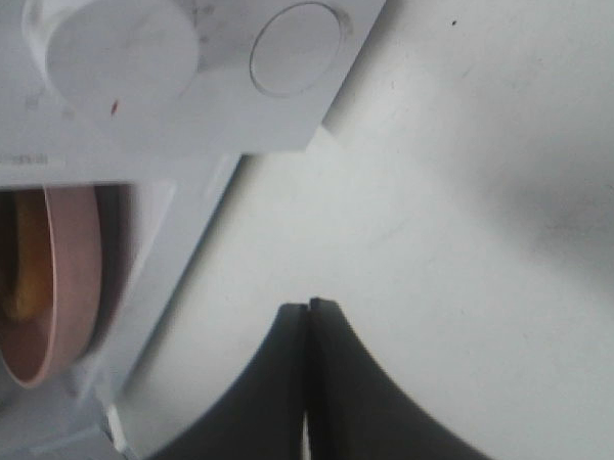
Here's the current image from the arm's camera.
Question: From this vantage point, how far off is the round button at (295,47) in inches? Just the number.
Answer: 6.4

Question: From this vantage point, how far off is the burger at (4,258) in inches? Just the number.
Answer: 13.3

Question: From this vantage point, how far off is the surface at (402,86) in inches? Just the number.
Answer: 7.6

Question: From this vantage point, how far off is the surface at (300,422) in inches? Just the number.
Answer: 3.0

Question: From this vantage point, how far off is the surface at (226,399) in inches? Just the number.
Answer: 3.1

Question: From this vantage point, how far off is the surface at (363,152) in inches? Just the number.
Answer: 8.3

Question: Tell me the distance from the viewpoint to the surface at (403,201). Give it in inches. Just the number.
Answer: 7.8

